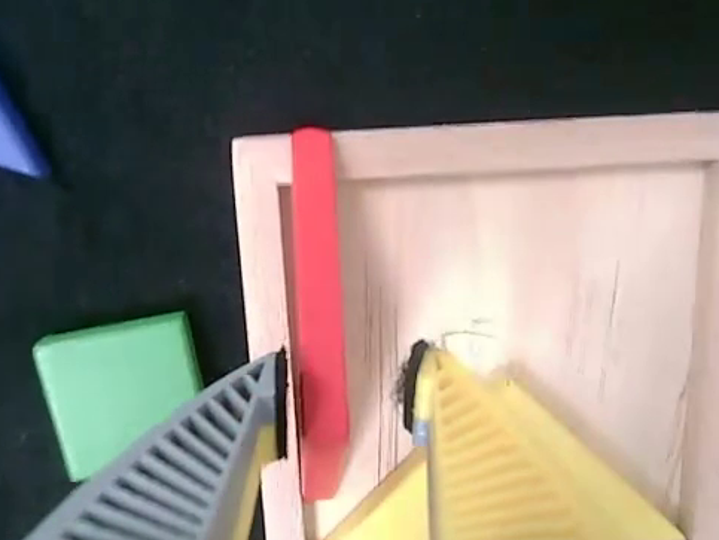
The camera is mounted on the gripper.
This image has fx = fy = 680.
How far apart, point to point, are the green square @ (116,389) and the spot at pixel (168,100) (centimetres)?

6.6

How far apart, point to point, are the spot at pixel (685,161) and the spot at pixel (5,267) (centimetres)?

15.6

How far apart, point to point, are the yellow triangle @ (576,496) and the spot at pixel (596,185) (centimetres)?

8.7

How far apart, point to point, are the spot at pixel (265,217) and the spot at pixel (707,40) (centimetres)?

10.6

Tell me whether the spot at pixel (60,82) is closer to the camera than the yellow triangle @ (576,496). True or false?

false

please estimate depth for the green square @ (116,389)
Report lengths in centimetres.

15.2

